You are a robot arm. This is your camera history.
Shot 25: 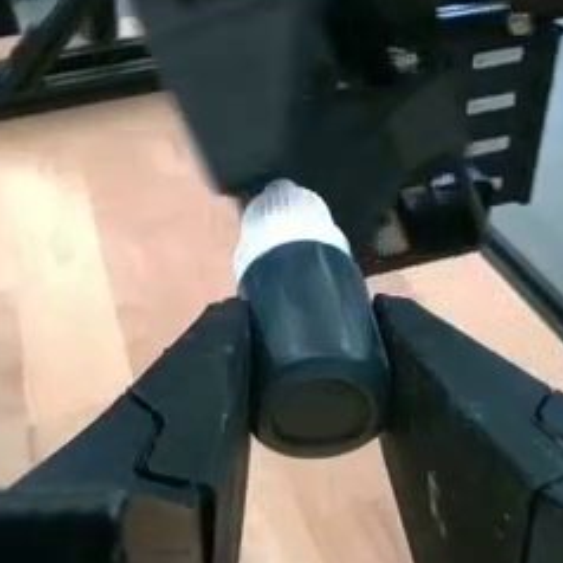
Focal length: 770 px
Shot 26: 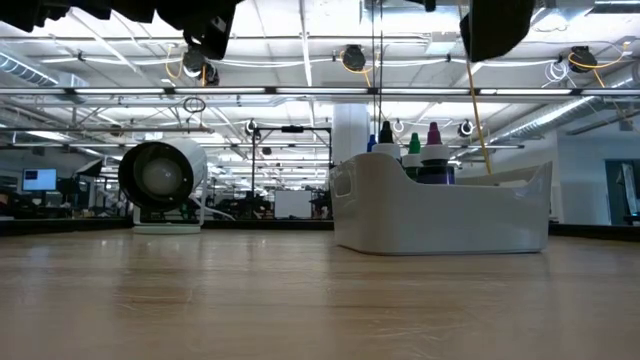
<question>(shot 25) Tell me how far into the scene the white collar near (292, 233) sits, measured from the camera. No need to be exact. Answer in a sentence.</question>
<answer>The distance from the camera to the white collar near (292, 233) is 0.11 m.</answer>
